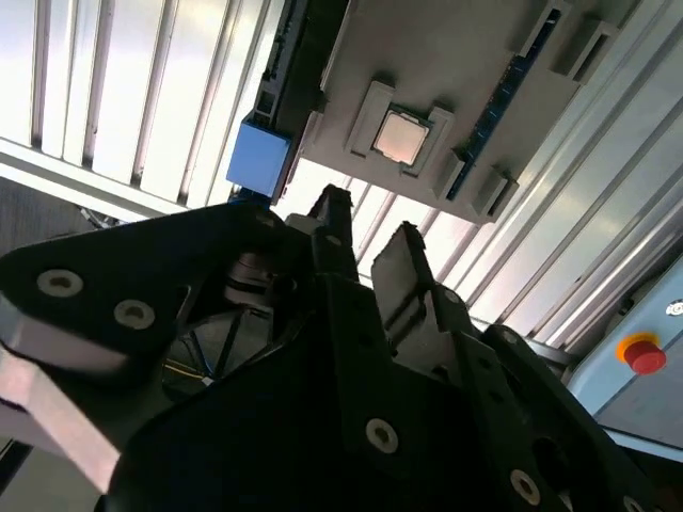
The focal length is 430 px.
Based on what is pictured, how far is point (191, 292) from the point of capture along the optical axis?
0.264 feet

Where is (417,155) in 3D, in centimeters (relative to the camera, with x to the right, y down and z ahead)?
(5.8, -7.4, 31.5)

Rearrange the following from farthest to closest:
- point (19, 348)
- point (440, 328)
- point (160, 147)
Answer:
point (160, 147), point (440, 328), point (19, 348)

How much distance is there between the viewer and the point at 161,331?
0.225 feet

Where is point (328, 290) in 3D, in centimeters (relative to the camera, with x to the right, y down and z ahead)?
(-0.2, 0.8, 9.0)

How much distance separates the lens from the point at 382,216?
1.193ft

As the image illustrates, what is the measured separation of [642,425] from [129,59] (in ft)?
1.93

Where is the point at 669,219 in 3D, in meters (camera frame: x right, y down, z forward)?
(0.281, -0.030, 0.356)

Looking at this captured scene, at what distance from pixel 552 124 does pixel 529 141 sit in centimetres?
1.9

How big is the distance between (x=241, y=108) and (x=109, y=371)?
288 millimetres

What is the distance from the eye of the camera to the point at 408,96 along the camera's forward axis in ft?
0.99

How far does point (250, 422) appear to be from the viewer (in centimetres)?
6.5

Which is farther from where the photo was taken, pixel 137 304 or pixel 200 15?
pixel 200 15

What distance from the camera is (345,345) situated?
7.8cm

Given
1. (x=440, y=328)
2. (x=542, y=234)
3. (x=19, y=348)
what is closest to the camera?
(x=19, y=348)

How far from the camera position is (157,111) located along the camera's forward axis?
12.65 inches

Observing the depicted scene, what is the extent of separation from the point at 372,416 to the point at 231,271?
5.3 cm

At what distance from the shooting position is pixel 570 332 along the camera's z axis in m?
0.42

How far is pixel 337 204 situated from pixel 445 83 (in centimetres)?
19.6

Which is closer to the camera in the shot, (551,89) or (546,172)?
(551,89)

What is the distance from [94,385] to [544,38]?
0.29 metres

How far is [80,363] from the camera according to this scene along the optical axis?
63mm

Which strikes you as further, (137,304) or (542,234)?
(542,234)
